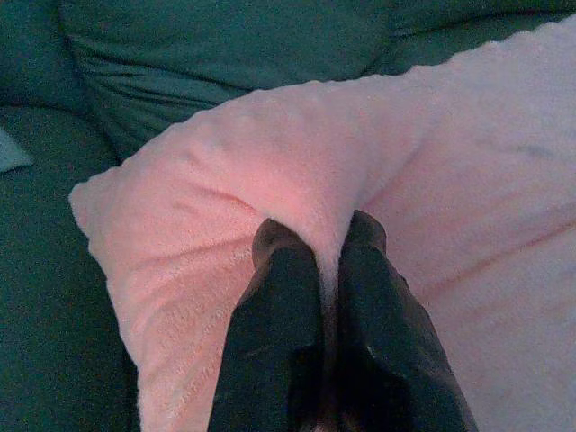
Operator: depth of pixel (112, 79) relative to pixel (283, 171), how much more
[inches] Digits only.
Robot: 14.7
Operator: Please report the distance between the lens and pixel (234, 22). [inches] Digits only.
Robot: 18.2
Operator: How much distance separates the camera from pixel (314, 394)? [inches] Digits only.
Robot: 2.5
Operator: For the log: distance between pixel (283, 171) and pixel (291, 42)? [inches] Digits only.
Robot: 18.2
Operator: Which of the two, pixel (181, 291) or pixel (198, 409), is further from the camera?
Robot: pixel (181, 291)
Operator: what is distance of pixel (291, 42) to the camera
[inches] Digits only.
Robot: 19.8
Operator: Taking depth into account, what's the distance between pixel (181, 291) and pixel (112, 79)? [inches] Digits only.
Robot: 18.0
